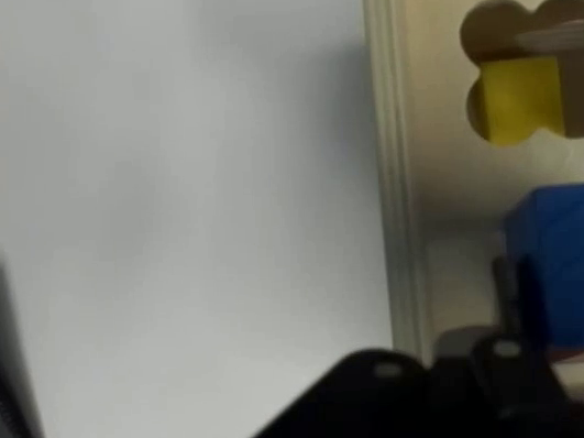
1. How far does the point at (x=114, y=101) lie from the point of view of this shot? Measure in millimeters. Reply in plain English.
It's about 358 mm away.
2. Check whether the camera can see a yellow block.
yep
3. Please tell me the depth of the point at (x=392, y=156) as seen from the camera. Measure in millimeters. Reply in plain English.
The depth is 202 mm.
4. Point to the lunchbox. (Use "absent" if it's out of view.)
absent
